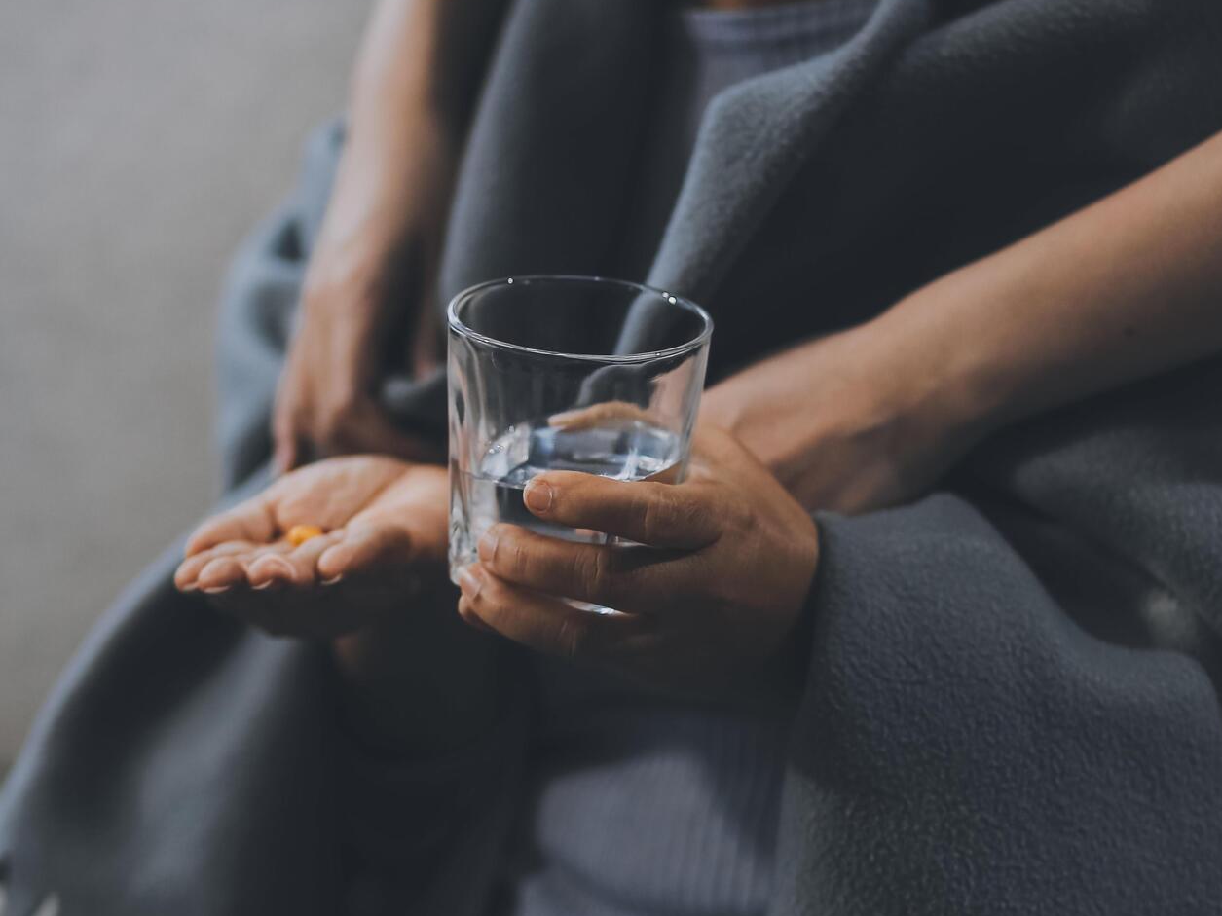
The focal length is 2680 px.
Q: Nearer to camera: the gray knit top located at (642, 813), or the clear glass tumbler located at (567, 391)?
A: Closer: the clear glass tumbler
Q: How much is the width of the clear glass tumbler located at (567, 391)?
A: 7.4 centimeters wide.
